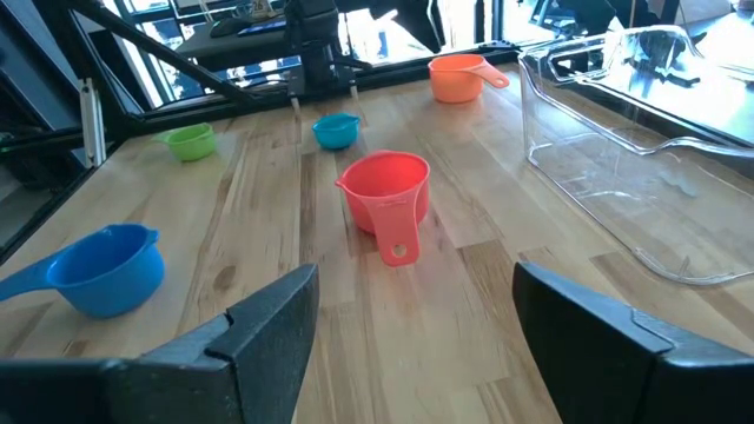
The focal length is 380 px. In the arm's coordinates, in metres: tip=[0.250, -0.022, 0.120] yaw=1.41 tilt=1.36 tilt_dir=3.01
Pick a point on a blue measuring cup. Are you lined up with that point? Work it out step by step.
Blue measuring cup: at (116, 290)
Where the gripper would land if lowered vertically: below the picture
Offset right in the picture ≈ -0.234 m
Offset up in the picture ≈ 0.129 m
Picture right, in the arm's axes = (cos(yaw), sin(yaw)) = (cos(1.41), sin(1.41)) = (0.160, 0.987)
Picture up, in the arm's axes = (-sin(yaw), cos(yaw)) = (-0.987, 0.160)
Move = offset right · picture right + offset up · picture up = -0.234 · (0.160, 0.987) + 0.129 · (-0.987, 0.160) = (-0.165, -0.210) m
New position = tip + move = (0.250, -0.022) + (-0.165, -0.210) = (0.085, -0.232) m
Distance to move = √((-0.165)² + (-0.210)²) = 0.267 m
Lined up (within 0.02 m)? 0.267 ≥ 0.02, so no
